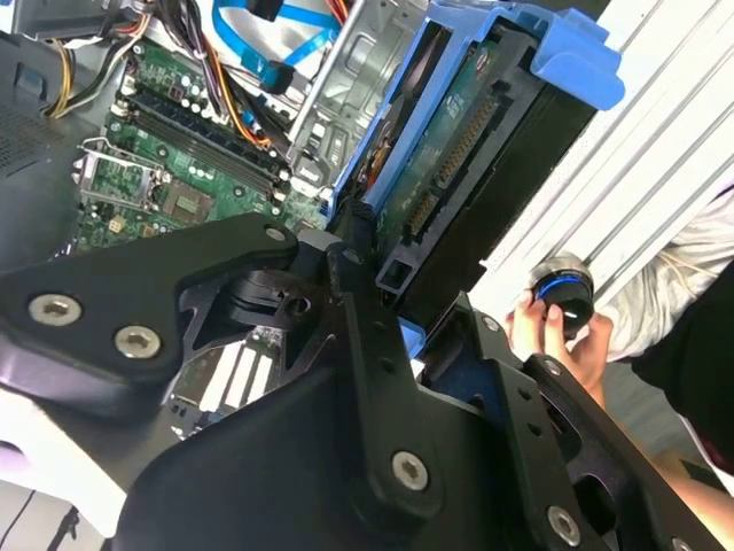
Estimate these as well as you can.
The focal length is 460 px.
- I need to know which of the point at x=692, y=476 and the point at x=672, y=155 is farther from the camera.
- The point at x=692, y=476
- How far away does the point at x=158, y=38 sit from the point where this was shot, in centimeters?
- 36.8 cm
- distance from camera to the point at x=664, y=317, in centimeters?
- 75.0 cm
- Compute the depth of the point at x=377, y=363 in camera coordinates. Answer in centimeters.
- 8.0 cm
- How far off is the point at x=632, y=123 from whoever took this picture, in centimeters?
- 40.7 cm
- What's the camera's distance to the point at x=106, y=145, in centimeters?
- 40.2 cm
